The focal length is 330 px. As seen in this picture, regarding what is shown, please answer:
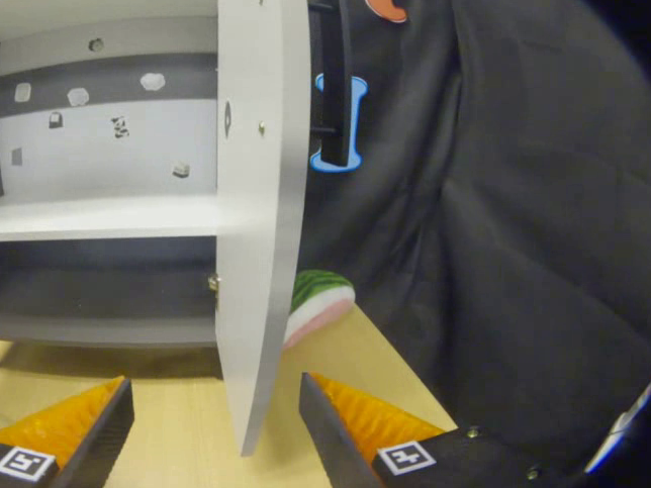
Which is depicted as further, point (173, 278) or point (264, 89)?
point (173, 278)

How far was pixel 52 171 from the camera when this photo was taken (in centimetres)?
48.1

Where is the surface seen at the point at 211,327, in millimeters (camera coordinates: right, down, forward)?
(-204, 180, 558)

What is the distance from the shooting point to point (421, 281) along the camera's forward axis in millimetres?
1193

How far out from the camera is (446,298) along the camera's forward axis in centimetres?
111.0

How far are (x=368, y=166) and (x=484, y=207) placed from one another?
1.330 feet

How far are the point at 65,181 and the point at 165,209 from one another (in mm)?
296

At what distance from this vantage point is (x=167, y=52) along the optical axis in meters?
0.502

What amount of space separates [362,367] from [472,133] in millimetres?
831

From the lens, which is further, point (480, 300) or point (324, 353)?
point (480, 300)

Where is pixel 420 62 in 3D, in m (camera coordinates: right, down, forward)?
(0.351, -0.609, 0.825)

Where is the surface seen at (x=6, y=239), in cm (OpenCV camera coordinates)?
(-44.5, -1.0, 29.4)

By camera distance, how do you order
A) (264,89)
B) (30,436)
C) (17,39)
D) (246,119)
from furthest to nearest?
(17,39)
(246,119)
(264,89)
(30,436)

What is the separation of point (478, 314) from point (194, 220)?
3.159 ft

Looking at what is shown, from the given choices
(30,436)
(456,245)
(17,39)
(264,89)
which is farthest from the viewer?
(456,245)

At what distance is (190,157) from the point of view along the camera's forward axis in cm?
61.3

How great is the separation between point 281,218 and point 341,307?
64.1 cm

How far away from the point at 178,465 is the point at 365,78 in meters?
1.042

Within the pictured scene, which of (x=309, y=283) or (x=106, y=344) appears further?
(x=309, y=283)

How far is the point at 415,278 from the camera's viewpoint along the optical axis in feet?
3.955

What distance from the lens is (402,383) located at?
62.5cm

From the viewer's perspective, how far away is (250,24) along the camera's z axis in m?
0.183

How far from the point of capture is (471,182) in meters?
0.957
